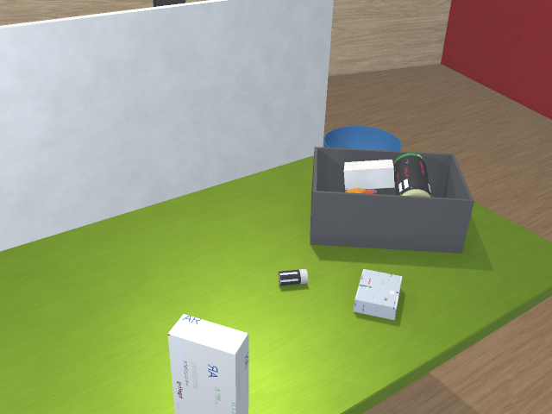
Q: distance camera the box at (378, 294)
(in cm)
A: Roughly 100.7 cm from the viewpoint.
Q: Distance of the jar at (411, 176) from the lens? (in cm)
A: It's about 117.1 cm away.
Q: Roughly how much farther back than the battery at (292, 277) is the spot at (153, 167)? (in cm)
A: Estimated 39.7 cm.
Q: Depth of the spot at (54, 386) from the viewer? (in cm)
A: Maybe 85.5 cm.
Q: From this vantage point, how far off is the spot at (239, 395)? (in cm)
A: Approximately 72.9 cm.
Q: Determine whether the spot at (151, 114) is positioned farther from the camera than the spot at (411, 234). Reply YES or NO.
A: YES.
